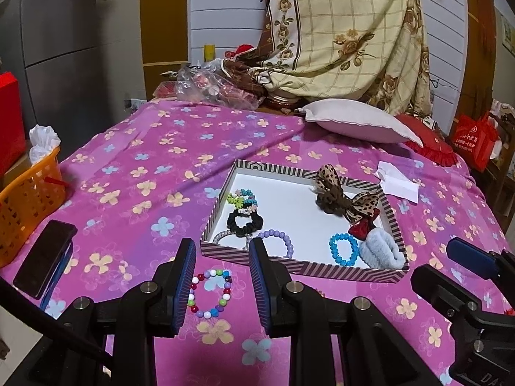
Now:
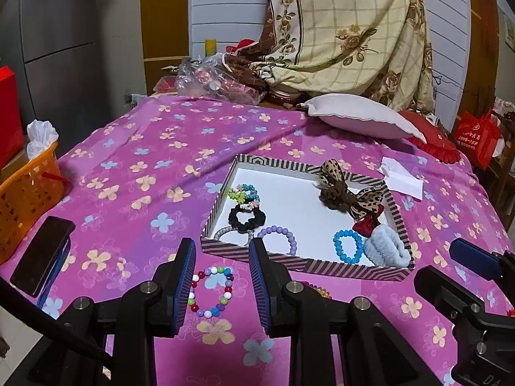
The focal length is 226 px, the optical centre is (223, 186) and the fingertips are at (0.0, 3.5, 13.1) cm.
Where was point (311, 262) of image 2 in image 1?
[307, 265]
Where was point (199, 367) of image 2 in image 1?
[199, 366]
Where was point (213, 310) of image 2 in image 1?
[212, 311]
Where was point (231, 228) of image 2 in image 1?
[229, 232]
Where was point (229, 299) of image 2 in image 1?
[228, 301]
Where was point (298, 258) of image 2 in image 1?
[295, 260]
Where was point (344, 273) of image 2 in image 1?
[339, 275]
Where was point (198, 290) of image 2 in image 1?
[197, 292]
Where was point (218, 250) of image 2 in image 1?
[217, 253]
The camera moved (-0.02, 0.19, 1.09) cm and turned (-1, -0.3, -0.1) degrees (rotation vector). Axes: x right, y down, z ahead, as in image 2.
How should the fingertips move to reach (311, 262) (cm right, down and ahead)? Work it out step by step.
Same point in image 1: (307, 265)
Lens distortion: too large to triangulate
Depth by eye ≈ 26.8 cm
Right of the camera ≈ 11.5 cm
Down from the camera ≈ 10.0 cm
From the fingertips = (right, down, depth) - fingertips = (11.5, 10.0, 26.8) - (0.0, 3.5, 13.1) = (11.5, 6.5, 13.7) cm
Between the fingers? no
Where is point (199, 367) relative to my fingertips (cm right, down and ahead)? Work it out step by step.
Same point in image 1: (199, 366)
Lens distortion: too large to triangulate
Depth by eye ≈ 19.0 cm
Right of the camera ≈ -2.6 cm
Down from the camera ≈ 20.1 cm
From the fingertips = (right, down, depth) - fingertips = (-2.6, 20.1, 19.0) - (0.0, 3.5, 13.1) = (-2.6, 16.6, 5.9) cm
Between the fingers? no
